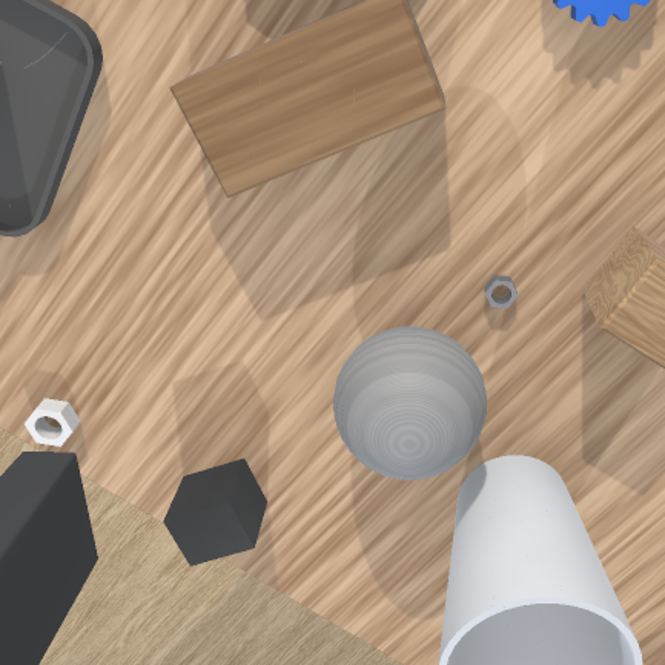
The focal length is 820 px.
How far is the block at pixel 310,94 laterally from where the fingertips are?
Maybe 4.7 centimetres to the left.
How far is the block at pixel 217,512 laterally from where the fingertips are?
Maybe 10.3 centimetres to the left.
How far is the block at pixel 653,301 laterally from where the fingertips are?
Maybe 8.5 centimetres to the right.
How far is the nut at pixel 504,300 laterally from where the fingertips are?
Maybe 2.9 centimetres to the right.
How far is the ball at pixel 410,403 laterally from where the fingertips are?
Maybe 1.1 centimetres to the left.
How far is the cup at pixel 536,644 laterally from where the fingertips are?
Maybe 4.5 centimetres to the right.
